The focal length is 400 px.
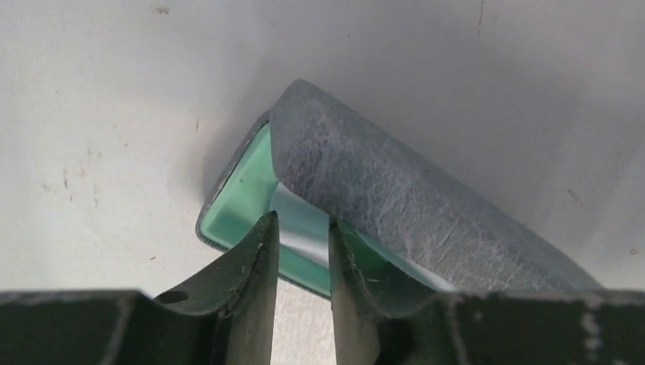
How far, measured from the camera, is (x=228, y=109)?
16.3 cm

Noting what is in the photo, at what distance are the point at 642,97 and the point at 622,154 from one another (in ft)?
0.091

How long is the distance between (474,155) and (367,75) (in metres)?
0.065

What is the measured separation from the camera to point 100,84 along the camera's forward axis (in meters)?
0.153

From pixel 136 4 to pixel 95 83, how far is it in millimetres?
36

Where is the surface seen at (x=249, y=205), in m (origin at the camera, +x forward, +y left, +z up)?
(0.181, 0.034, -0.011)

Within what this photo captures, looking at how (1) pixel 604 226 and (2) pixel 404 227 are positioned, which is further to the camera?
(1) pixel 604 226

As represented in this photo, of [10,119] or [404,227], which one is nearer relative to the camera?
[404,227]

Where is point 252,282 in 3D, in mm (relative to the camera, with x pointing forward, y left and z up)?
(84, 15, -21)

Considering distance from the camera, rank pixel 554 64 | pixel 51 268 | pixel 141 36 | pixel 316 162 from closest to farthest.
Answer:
pixel 316 162 < pixel 141 36 < pixel 554 64 < pixel 51 268

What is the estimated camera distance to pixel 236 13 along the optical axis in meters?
0.145

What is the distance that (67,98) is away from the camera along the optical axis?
0.154m

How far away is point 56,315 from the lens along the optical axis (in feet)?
0.103

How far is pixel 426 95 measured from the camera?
0.168m

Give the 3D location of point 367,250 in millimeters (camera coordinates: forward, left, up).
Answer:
(104, -12, -18)

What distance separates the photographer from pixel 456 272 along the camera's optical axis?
0.410 feet

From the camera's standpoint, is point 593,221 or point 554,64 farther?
point 593,221

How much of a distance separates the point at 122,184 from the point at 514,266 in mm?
160

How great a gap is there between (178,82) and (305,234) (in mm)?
86

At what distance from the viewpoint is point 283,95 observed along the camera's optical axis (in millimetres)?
156

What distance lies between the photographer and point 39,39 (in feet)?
0.468

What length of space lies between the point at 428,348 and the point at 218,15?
0.142 meters

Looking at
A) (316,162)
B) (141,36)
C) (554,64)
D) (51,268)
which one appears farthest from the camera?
(51,268)
